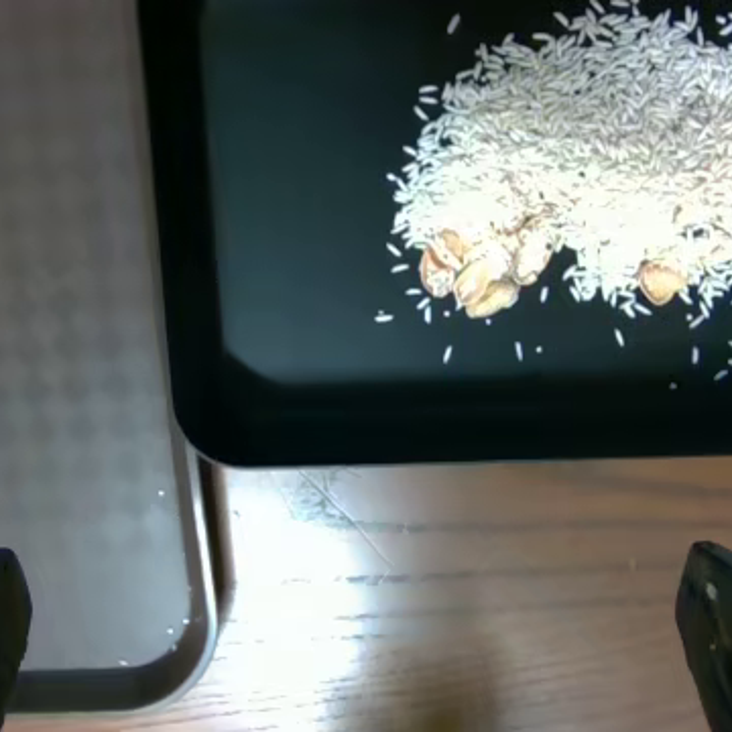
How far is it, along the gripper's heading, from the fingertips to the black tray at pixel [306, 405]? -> Roughly 16.7 centimetres ahead of the tips.
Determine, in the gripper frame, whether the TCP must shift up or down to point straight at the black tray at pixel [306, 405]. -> The gripper should go down.
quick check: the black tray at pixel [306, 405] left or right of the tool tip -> From what I can see, left.
